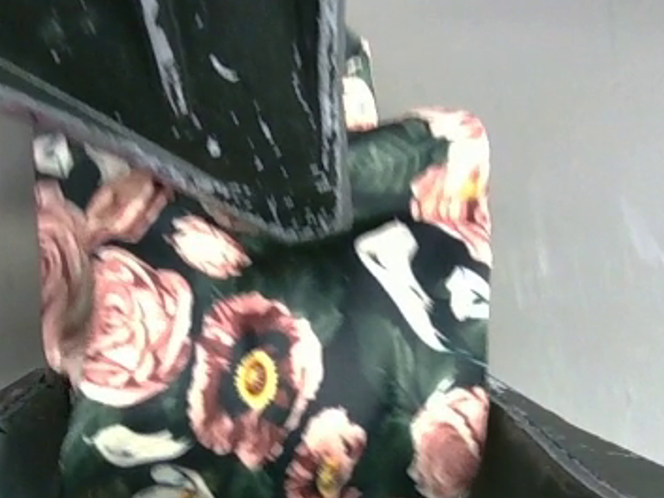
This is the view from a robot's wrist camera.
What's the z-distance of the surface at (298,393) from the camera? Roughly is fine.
approximately 11 centimetres
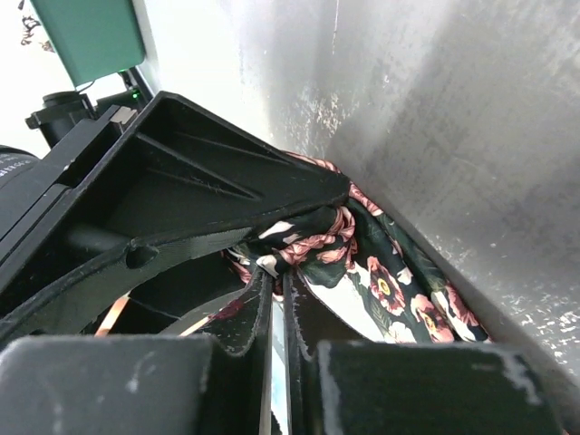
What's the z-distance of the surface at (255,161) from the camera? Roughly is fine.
approximately 13 centimetres
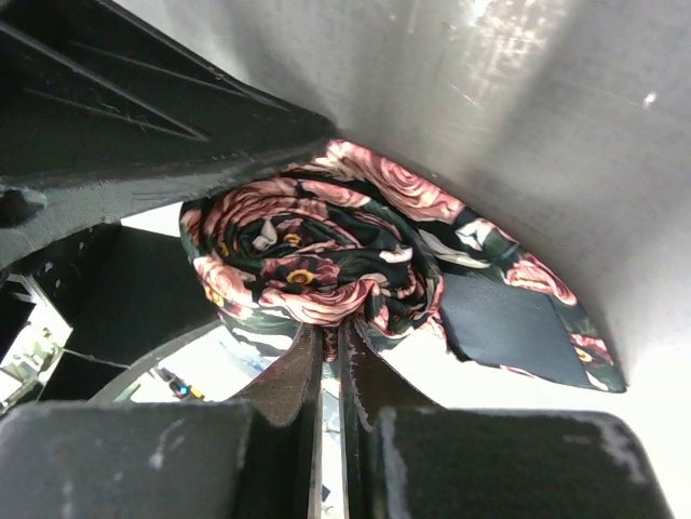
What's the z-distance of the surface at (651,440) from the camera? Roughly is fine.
approximately 15 centimetres
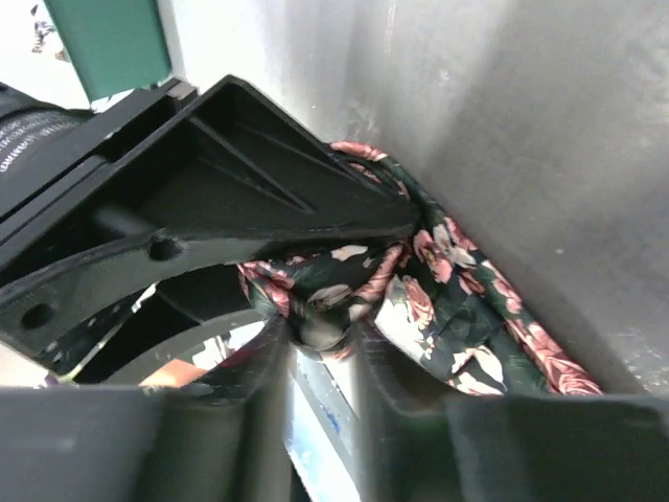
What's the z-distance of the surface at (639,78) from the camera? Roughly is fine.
approximately 7 centimetres
